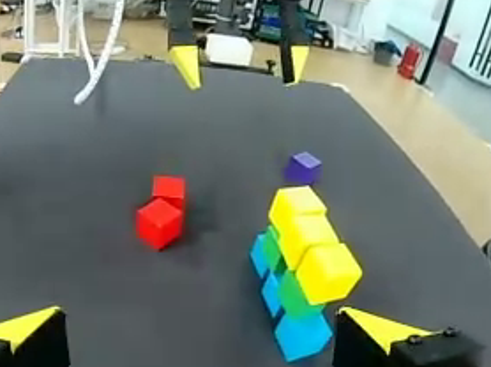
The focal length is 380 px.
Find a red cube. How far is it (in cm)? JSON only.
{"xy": [158, 221], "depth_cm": 32.4}
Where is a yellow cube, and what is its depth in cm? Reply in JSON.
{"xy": [331, 270], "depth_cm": 22.9}
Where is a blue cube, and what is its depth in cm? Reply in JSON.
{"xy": [302, 336], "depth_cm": 25.5}
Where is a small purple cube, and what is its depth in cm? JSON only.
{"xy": [302, 170], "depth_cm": 44.8}
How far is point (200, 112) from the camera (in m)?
0.565
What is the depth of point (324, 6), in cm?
424.9
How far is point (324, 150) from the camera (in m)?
0.543
